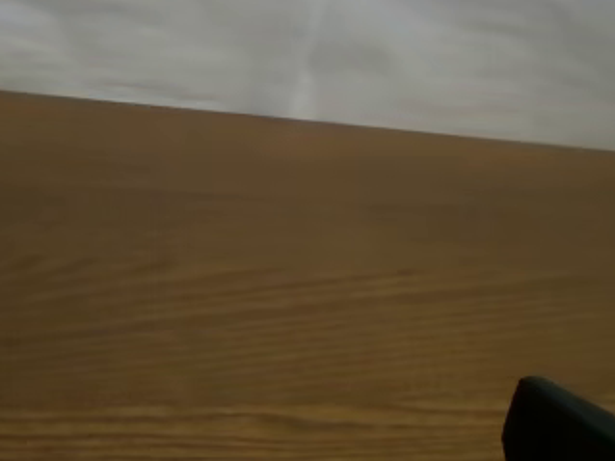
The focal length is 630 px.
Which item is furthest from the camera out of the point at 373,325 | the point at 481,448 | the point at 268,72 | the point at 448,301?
the point at 268,72

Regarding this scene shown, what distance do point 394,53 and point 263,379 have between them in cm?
44.0

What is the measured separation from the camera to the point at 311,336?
0.40 m

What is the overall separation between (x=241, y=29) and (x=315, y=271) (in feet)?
0.93

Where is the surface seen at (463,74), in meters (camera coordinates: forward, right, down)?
(0.725, 0.171, -0.176)

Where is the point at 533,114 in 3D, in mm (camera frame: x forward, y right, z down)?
(789, 263, -140)

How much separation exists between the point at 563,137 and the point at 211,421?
0.66m

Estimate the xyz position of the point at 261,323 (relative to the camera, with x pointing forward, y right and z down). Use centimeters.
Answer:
(39.3, -3.0, 5.7)

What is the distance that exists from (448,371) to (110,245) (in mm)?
229

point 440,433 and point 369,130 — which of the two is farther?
point 369,130

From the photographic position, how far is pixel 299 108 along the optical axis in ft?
2.23

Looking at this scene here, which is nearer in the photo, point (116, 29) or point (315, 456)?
point (315, 456)

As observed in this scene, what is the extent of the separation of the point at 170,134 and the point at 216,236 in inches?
6.54

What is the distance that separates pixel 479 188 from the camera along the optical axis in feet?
2.16

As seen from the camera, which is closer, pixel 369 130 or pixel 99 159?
pixel 99 159

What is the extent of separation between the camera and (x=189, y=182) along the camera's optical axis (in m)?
0.51

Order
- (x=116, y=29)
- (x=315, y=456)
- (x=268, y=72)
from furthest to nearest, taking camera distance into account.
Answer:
(x=268, y=72)
(x=116, y=29)
(x=315, y=456)

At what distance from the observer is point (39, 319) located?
33.8cm

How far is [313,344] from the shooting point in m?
0.39

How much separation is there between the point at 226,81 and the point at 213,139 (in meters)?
0.08

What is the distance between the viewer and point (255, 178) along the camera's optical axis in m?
0.55

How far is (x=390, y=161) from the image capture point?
657mm

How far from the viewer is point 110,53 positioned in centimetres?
57.6
